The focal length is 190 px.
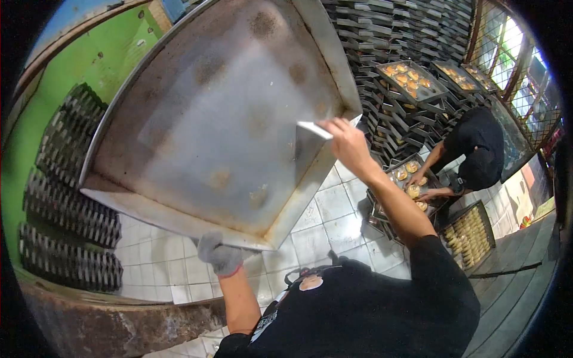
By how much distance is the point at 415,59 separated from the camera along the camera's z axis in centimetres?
123.4

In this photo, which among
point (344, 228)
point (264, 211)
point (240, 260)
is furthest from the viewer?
point (344, 228)

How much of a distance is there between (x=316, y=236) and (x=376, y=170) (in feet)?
4.07

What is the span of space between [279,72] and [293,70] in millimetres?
40

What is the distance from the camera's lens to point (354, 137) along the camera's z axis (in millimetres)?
370

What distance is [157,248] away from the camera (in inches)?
70.45

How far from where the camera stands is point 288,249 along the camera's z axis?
1458mm

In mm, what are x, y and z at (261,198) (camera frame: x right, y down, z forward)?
(-56, 37, 415)

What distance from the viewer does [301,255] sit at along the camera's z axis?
1499mm

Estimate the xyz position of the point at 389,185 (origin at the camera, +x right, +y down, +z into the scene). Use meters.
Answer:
(0.223, 0.008, 0.359)

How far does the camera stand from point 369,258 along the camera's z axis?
1325 millimetres

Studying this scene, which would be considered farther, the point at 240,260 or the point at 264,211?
the point at 264,211

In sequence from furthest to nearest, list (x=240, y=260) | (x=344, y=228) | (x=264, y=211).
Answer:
(x=344, y=228), (x=264, y=211), (x=240, y=260)

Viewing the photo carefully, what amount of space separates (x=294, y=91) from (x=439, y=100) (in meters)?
1.33

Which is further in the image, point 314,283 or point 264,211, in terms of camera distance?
point 264,211

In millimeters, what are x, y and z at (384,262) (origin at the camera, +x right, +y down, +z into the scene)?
(802, 660, 1263)

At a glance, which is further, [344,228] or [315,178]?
[344,228]

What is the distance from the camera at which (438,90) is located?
3.053 ft

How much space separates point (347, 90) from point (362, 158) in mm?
201

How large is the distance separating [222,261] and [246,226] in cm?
13.0

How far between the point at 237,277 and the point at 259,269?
1.32 meters

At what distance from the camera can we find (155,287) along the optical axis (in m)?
1.57

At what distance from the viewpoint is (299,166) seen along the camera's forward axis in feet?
1.54
